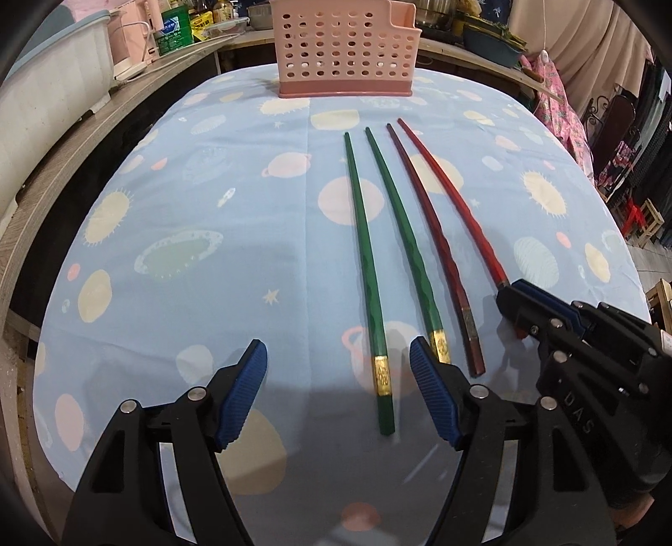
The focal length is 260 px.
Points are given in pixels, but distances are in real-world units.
- the point at x=484, y=206 → the point at x=313, y=63 length: 26 centimeters
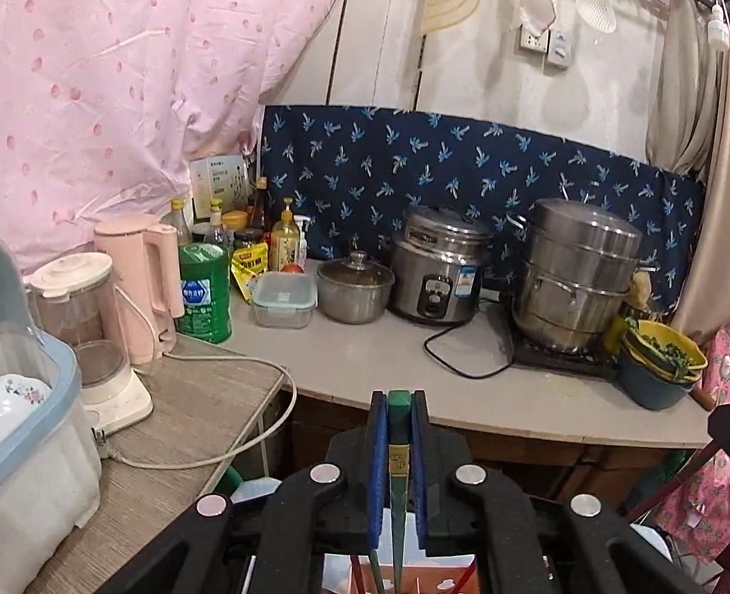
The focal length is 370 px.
- the point at x=660, y=309 → the point at x=115, y=192 length: 144 centimeters
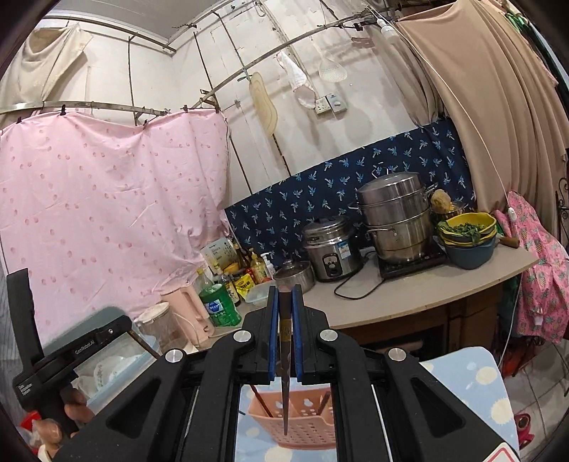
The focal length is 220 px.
- the point at x=381, y=138 → the point at x=332, y=203 length: 48 centimeters
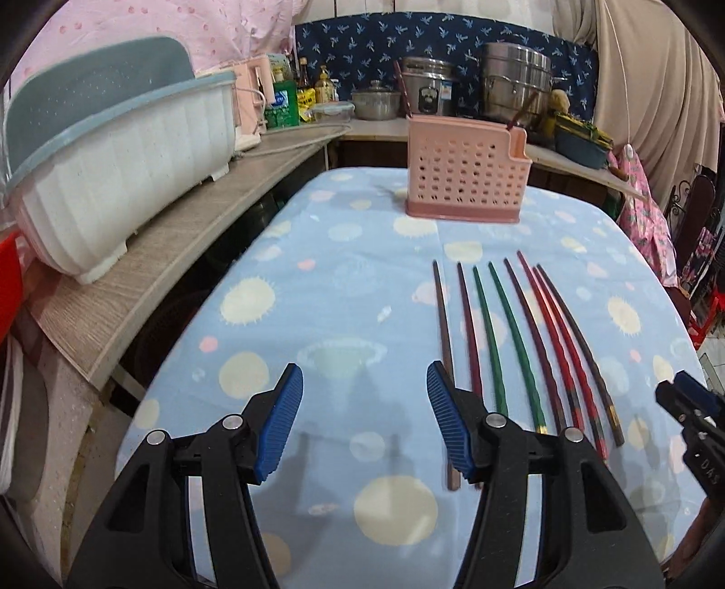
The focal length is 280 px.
- the point at x=215, y=369 → the point at x=485, y=171 length: 40 centimeters
